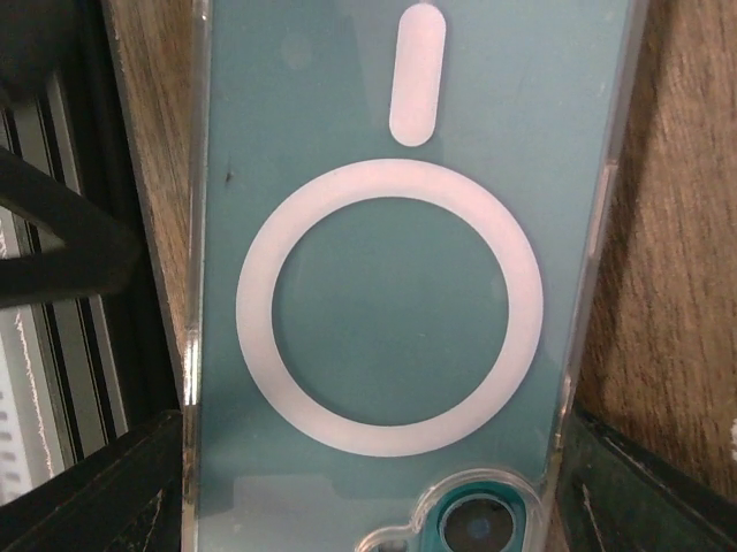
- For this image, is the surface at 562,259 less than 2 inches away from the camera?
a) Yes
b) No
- b
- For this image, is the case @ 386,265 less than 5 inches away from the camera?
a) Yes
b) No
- a
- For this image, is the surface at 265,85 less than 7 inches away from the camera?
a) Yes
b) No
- a
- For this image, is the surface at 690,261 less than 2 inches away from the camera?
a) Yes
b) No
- b
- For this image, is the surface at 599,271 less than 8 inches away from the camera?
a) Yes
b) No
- a
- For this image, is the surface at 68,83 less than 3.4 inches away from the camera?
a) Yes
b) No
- b
